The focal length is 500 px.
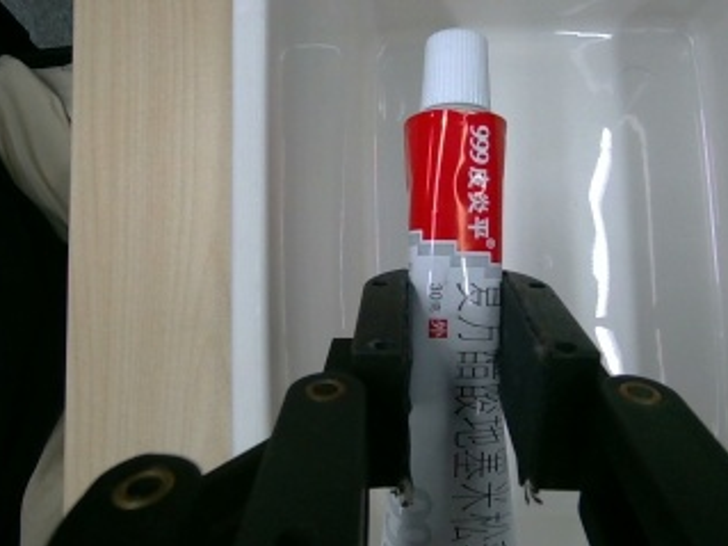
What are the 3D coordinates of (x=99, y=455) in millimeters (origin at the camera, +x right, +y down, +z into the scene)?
(-119, 83, 233)

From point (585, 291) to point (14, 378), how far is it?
0.297 m

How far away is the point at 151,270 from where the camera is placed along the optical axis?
0.237 m

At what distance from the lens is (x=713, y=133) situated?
0.210m

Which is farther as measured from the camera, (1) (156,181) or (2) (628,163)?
(1) (156,181)

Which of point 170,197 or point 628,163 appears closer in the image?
point 628,163

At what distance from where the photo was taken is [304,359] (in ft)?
0.743

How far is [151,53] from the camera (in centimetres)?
24.6

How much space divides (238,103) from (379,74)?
6.8 cm

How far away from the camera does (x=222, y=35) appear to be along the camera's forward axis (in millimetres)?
243

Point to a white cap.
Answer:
(455, 71)

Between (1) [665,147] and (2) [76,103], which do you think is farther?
(2) [76,103]

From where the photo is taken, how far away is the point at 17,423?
0.942 ft

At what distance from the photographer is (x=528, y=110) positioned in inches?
8.71

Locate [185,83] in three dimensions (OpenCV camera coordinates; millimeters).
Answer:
(-84, -90, 243)

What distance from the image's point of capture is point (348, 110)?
0.762 ft

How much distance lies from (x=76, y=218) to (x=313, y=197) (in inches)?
4.45

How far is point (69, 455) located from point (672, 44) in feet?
1.093
